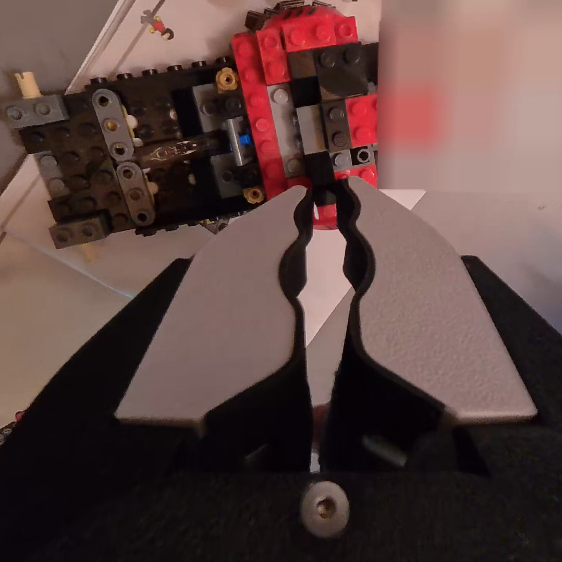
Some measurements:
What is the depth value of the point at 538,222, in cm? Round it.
~18 centimetres
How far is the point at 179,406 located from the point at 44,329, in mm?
~141 millimetres
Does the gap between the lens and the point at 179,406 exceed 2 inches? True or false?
True
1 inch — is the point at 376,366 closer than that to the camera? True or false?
False
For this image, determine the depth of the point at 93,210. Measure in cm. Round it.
~16 centimetres
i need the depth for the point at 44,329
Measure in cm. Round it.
~19 centimetres
